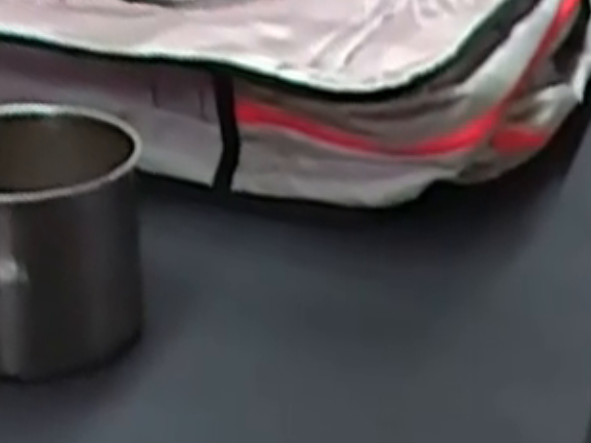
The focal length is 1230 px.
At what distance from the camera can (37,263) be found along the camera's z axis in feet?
1.80

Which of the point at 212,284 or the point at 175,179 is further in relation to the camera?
the point at 175,179

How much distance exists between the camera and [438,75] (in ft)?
2.17

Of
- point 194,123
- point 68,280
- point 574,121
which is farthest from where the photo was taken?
point 574,121

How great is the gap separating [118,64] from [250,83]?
0.09 m

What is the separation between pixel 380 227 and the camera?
0.69 meters

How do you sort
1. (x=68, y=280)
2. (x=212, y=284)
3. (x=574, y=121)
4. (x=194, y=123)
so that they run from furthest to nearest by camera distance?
(x=574, y=121), (x=194, y=123), (x=212, y=284), (x=68, y=280)

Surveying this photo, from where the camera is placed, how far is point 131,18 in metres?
0.85

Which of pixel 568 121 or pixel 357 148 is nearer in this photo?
pixel 357 148

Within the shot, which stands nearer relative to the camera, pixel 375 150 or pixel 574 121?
pixel 375 150

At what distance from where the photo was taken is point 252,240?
68.2 centimetres

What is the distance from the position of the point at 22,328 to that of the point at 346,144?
0.714ft

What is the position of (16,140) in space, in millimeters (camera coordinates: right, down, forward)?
(-127, -37, 577)

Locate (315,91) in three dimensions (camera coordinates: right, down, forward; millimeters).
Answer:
(11, -70, 665)

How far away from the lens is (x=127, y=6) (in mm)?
853

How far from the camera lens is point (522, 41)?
765 millimetres

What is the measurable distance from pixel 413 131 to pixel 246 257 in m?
0.12

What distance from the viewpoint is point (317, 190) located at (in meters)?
0.71

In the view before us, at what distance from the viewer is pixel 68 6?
0.88 meters

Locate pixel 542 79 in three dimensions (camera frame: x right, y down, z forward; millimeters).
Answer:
(153, -89, 756)

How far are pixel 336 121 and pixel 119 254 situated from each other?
156 millimetres

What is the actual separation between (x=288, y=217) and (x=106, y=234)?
171 mm

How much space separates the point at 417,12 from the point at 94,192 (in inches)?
11.71
